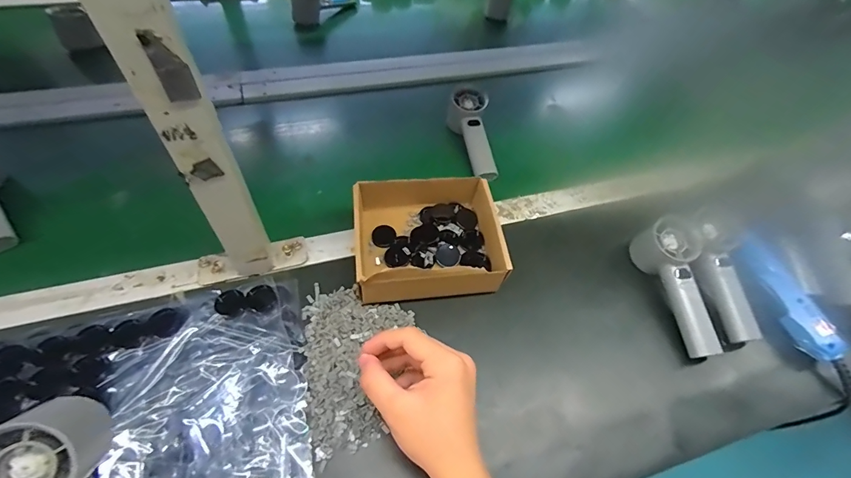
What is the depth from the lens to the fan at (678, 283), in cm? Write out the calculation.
Edge pixels: (647, 228), (722, 353)
True span across the view: about 17.0 cm
Apparent span = sqrt((722 - 647)^2 + (353 - 228)^2) = 146 px
Focal length: about 390 px
Depth = focal length * true span / apparent span = 390 * 17.0 / 146 = 45.4 cm
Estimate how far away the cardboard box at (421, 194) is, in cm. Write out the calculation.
Edge pixels: (354, 243), (507, 243)
True span across the view: about 18.1 cm
Apparent span = 507 - 354 = 153 px
Depth = focal length * true span / apparent span = 390 * 18.1 / 153 = 46.1 cm
